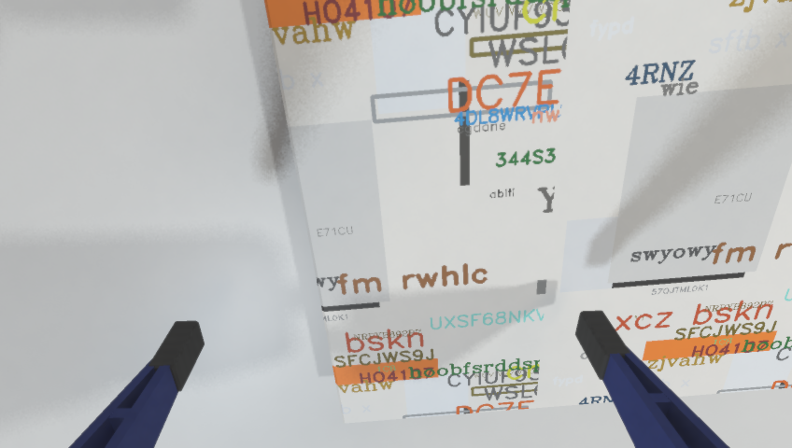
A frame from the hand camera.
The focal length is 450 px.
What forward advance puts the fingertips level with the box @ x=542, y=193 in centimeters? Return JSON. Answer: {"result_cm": 1.6}
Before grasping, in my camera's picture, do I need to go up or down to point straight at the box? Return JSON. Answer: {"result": "up"}
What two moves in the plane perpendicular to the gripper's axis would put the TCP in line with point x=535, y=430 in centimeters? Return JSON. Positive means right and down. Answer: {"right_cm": 6.2, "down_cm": 9.2}
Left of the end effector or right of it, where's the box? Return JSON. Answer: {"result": "right"}
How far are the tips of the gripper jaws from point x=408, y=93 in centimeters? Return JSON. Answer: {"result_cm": 5.8}
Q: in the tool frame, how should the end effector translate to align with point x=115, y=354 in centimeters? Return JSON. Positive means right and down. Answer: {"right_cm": -10.3, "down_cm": 4.5}
